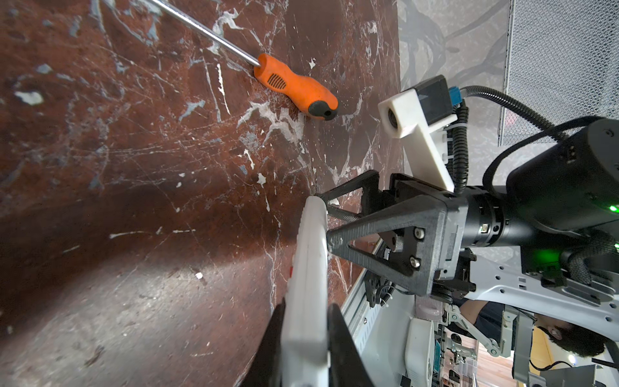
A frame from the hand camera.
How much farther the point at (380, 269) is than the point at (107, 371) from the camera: 51 mm.
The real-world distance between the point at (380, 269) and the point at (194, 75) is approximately 180 mm.
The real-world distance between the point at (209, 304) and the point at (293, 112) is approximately 174 mm.
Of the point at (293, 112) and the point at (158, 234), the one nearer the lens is the point at (158, 234).
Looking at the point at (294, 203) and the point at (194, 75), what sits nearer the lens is the point at (194, 75).
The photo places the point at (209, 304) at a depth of 155 mm.
